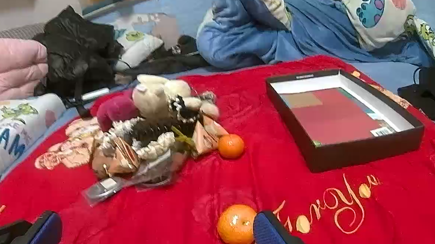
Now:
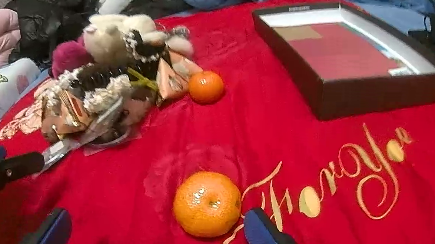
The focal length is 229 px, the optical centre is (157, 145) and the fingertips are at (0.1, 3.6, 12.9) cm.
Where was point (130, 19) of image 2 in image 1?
[170, 82]
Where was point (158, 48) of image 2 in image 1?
[195, 112]
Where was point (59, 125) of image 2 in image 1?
[111, 165]
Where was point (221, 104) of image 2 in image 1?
[242, 160]
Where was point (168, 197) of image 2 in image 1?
[210, 222]
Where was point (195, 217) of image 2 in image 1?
[234, 231]
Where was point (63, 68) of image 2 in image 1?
[117, 118]
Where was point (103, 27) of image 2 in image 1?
[153, 89]
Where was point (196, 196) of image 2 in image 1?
[234, 219]
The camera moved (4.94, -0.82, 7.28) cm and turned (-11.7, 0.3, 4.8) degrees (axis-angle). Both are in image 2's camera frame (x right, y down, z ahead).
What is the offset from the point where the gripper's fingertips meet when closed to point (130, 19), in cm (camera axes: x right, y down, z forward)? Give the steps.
Match in image 1: (170, 82)
Lens distortion: too large to triangulate
Estimated depth ~ 28.6 cm
Right of the camera ~ -3.8 cm
Down from the camera ~ -17.8 cm
From the fingertips = (right, down, depth) - fingertips = (-3.8, -17.8, 28.6) - (0.1, 3.6, 12.9) = (-3.9, -21.4, 15.7) cm
Would the fingertips close on that exact spot? no
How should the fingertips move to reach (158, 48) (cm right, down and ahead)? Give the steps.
Match in image 1: (195, 112)
Lens distortion: small
Without the rotation = (195, 112) rotated by (11.7, -0.3, -4.8) degrees = (191, 59)
Parallax in x = 191 - 158 = 33 px
Pixels from centre = 191 - 157 = 34 px
Depth = (focal length * move right - pixels from centre * move ahead) / parallax = (229 * 4.94 - 34 * 7.28) / 33 = (1131.26 - 247.52) / 33 = 883.74 / 33 = 26.8 cm
Right of the camera ~ 0.1 cm
Down from the camera ~ -12.1 cm
From the fingertips = (right, down, depth) - fingertips = (0.1, -12.1, 26.8) - (0.1, 3.6, 12.9) = (0.0, -15.7, 13.9) cm
Would the fingertips close on that exact spot? no
